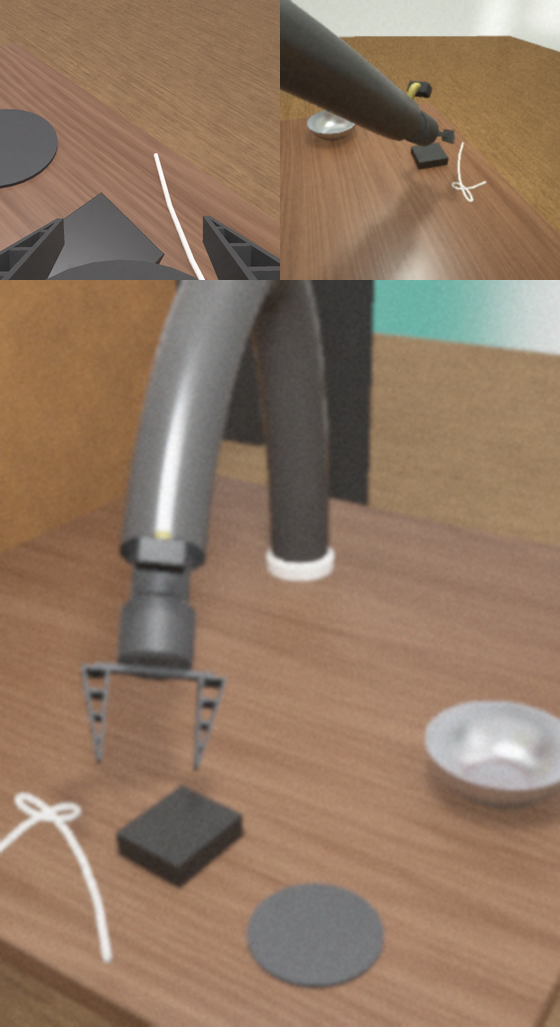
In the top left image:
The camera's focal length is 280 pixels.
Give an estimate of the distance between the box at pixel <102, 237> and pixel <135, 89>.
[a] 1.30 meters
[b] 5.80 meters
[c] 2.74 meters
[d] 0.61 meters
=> a
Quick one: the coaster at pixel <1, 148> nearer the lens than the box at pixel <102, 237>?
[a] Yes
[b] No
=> b
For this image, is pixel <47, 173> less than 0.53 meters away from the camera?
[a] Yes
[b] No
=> a
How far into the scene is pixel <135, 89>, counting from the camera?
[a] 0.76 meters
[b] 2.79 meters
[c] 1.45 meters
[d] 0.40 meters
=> c
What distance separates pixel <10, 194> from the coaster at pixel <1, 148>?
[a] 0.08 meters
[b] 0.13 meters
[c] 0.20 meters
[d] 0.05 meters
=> d
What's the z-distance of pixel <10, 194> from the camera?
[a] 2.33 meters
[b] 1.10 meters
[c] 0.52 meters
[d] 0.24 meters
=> d
